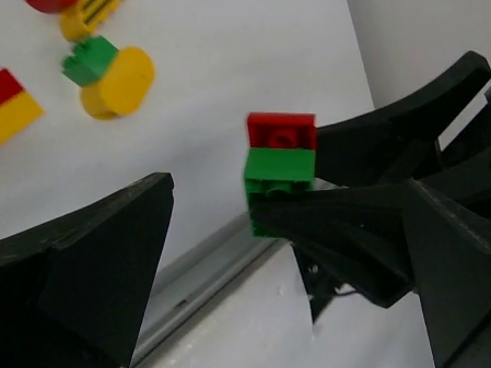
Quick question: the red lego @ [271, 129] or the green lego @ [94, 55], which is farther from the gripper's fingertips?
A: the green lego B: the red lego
A
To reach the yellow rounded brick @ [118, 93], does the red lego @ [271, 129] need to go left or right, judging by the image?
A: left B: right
A
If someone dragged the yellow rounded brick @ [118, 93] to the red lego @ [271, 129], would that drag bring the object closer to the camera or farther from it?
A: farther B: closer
B
